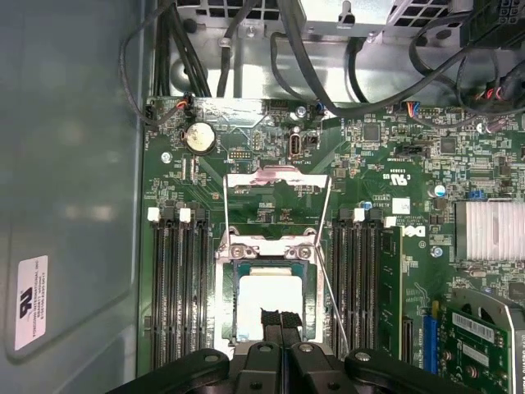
(1) For a two-finger grasp, how wide is the coin battery located at (198, 138)? No need to be exact.
Solution: That'd be about 2 centimeters.
(2) What's the straight distance from the cpu located at (264, 297) over to the coin battery located at (198, 138)? No need to be exact.
Solution: Around 12 centimeters.
(3) depth of the cpu located at (264, 297)
No need to be exact.
Solution: Maybe 22 centimeters.
